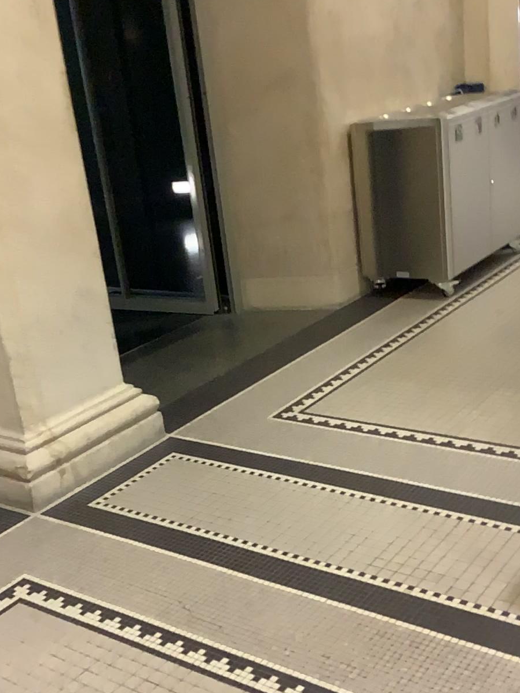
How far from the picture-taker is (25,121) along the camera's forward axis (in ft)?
10.8

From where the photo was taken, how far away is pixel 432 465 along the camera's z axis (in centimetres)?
326

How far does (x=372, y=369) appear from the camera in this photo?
14.0 feet

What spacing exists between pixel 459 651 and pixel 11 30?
2.46m

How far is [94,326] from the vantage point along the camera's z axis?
3682 mm

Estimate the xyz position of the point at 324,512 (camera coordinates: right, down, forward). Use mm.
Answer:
(214, 552, 3041)

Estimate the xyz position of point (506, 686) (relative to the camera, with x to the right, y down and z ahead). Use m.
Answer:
(0.58, 0.80, 2.13)

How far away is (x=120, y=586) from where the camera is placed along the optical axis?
2784mm

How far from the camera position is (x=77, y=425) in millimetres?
3559

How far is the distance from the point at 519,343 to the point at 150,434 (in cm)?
180

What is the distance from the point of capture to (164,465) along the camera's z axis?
355 cm

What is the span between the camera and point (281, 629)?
2.47 metres

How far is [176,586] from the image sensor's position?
275 centimetres

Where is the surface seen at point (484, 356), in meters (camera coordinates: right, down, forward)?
(1.03, 0.05, 4.23)
